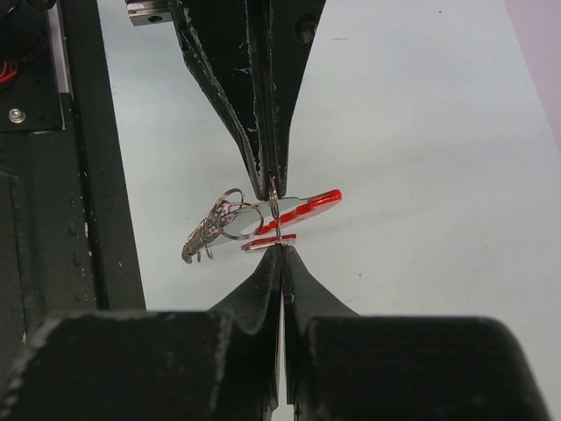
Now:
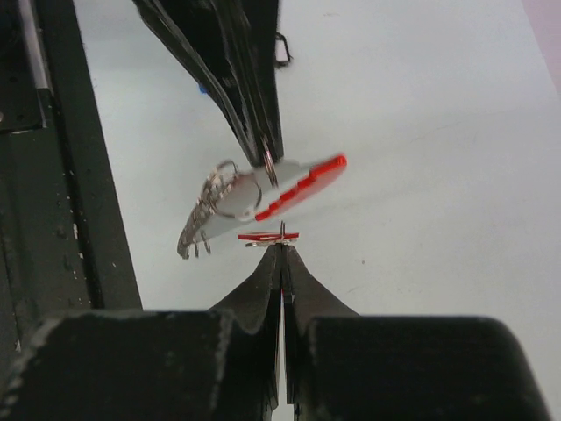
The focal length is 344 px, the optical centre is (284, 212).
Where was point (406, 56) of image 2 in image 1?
[408, 82]
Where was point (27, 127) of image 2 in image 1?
[47, 128]
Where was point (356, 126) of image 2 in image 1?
[358, 145]
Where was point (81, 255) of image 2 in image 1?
[90, 253]
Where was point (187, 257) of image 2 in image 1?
[190, 262]
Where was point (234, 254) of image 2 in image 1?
[236, 261]
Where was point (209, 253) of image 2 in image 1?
[211, 258]
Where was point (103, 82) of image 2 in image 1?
[122, 89]
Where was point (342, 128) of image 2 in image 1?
[344, 146]
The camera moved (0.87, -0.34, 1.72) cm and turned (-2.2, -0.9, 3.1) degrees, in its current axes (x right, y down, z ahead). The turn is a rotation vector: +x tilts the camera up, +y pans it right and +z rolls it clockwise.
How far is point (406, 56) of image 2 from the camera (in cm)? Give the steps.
Match in image 1: (408, 82)
Lens distortion: small
Corrected for the turn = (408, 82) rotated by (2.2, 0.9, -3.1) degrees = (408, 59)
Shift in y = 59 - 56 = 3 px, too small to triangulate
Depth by eye ~ 49.2 cm
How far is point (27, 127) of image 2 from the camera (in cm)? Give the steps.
Match in image 1: (47, 128)
Lens distortion: small
Corrected for the turn = (47, 128) rotated by (2.2, 0.9, -3.1) degrees = (48, 128)
Shift in x = 48 - 27 = 21 px
Pixels from centre = 48 - 284 = -236 px
Depth = (focal length * move right - pixels from centre * move ahead) / shift = (344 * 0.87 - (-236) * 1.72) / 21 = (299.28 - (-405.92)) / 21 = 705.2 / 21 = 33.6 cm
